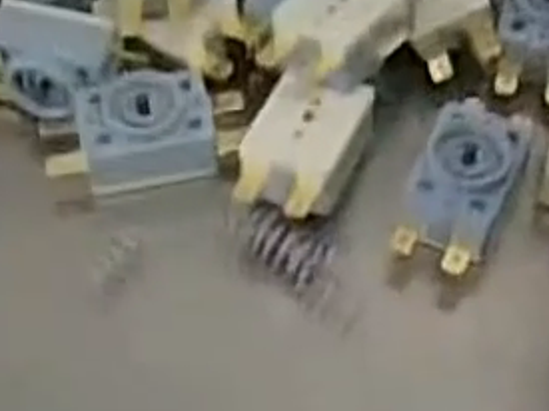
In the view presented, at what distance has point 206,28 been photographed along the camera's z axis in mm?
343

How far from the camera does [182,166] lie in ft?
1.089

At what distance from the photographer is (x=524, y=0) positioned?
35.2 cm

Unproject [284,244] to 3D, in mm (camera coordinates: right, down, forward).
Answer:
(3, 10, 315)

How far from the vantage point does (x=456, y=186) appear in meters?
0.313

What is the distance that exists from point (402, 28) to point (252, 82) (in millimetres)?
46

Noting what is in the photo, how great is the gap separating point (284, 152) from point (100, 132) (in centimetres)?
5.3

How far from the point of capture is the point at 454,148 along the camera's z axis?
0.317 metres

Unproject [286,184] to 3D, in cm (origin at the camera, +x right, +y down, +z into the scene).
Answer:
(0.3, -0.6, 31.3)

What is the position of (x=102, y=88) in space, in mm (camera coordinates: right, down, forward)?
(-48, -33, 334)

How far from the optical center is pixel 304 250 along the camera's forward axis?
12.35 inches

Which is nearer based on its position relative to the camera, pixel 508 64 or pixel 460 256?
pixel 460 256

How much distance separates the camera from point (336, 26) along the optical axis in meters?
0.327

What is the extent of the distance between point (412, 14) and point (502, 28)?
2.7 cm

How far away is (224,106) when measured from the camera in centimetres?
35.3

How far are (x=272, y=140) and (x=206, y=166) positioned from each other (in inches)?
1.07

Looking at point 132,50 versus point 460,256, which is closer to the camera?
point 460,256

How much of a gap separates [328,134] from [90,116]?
0.068m

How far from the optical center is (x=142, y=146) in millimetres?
325

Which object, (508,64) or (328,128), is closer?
(328,128)

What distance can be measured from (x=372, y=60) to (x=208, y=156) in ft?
0.177
